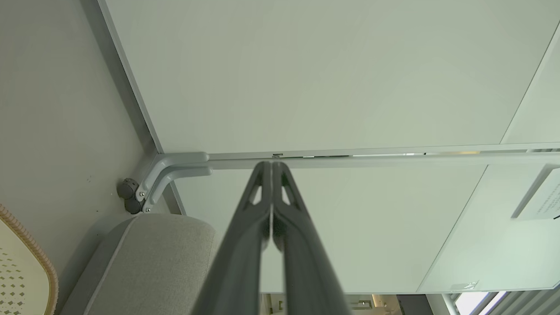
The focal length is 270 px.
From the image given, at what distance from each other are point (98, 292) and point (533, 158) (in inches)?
52.77

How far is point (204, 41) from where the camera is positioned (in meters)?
0.697

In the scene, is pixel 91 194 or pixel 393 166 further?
pixel 393 166

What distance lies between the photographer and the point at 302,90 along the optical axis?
2.588ft

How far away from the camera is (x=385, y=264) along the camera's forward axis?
1379 millimetres

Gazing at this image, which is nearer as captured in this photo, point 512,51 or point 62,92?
point 62,92

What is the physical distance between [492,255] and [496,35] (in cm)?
112.3

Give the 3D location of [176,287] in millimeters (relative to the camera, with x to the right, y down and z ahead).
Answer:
(-213, 268, 545)

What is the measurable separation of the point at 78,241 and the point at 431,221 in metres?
1.256

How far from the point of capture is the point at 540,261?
1373mm

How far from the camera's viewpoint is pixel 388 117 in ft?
2.780

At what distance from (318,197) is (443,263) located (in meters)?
0.818

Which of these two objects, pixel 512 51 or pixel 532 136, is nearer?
pixel 512 51

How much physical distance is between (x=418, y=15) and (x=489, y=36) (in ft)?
0.653

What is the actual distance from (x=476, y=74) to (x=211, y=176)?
2.912ft

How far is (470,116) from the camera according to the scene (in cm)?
84.0

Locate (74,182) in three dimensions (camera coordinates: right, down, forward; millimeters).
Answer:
(-499, 60, 620)

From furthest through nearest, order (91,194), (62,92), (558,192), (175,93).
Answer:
(558,192) → (175,93) → (91,194) → (62,92)

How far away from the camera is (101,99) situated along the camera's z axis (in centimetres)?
72.3

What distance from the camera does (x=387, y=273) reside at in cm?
143.4

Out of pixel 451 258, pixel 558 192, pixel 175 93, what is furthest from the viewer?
pixel 451 258

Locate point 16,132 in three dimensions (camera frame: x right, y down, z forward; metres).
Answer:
(-0.509, -0.048, 0.476)

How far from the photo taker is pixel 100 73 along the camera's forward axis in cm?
71.7
